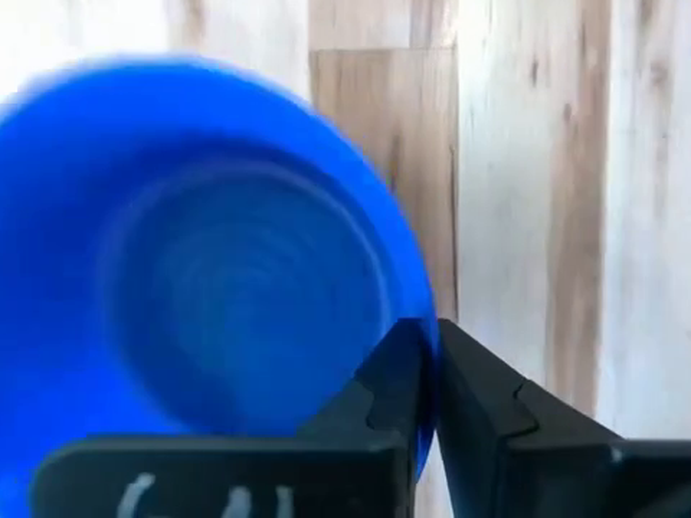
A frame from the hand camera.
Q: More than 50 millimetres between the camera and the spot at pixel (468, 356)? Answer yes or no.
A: yes
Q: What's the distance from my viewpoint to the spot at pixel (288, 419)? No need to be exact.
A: 148 millimetres
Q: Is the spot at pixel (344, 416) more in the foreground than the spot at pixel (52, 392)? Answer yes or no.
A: yes
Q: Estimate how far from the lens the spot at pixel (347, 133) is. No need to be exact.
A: 140 millimetres
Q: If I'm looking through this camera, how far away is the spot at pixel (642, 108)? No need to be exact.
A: 130 millimetres
